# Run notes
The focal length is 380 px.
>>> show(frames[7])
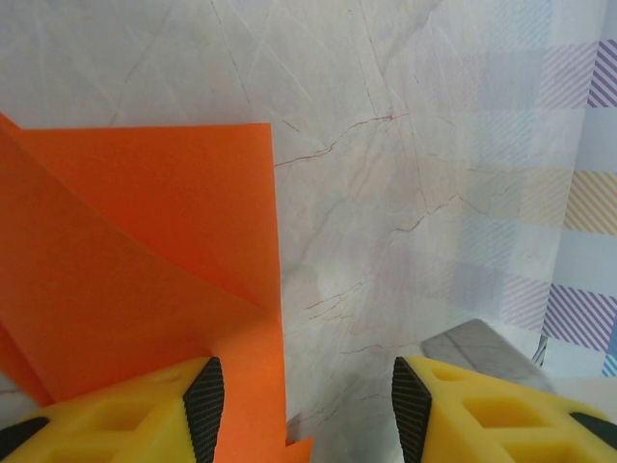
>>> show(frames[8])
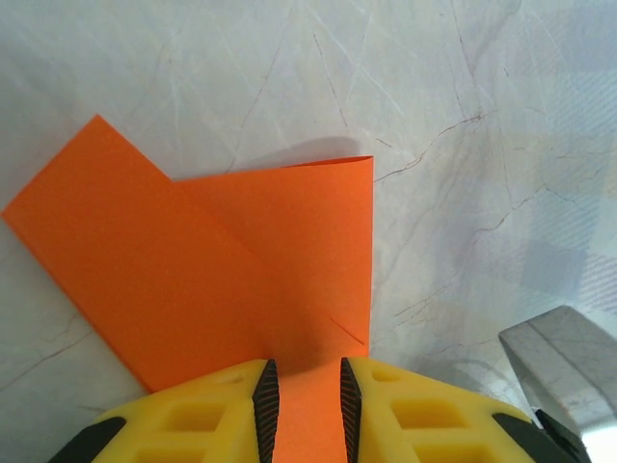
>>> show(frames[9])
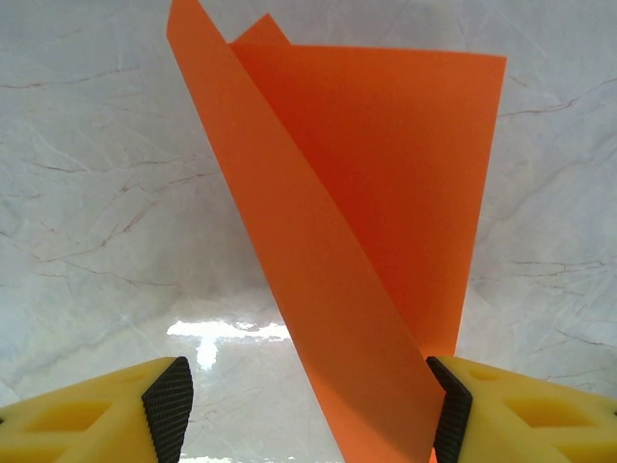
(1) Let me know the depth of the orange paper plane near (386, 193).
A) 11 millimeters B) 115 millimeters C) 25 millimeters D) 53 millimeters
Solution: B
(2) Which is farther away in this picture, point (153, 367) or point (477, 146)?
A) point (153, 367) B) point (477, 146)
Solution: B
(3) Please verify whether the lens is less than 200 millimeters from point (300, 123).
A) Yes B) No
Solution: A
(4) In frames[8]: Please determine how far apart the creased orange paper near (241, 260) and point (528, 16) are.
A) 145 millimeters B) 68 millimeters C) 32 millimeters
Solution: A
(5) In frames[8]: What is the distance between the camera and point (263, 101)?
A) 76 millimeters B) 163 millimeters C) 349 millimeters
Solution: A
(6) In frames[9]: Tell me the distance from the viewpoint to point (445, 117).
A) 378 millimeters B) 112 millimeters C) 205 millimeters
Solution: B
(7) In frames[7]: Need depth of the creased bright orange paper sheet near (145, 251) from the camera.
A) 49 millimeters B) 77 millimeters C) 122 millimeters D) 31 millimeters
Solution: B
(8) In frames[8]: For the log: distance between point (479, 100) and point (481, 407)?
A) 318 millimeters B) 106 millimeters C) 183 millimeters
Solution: B
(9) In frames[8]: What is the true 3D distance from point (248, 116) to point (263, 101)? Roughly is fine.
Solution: 5 millimeters
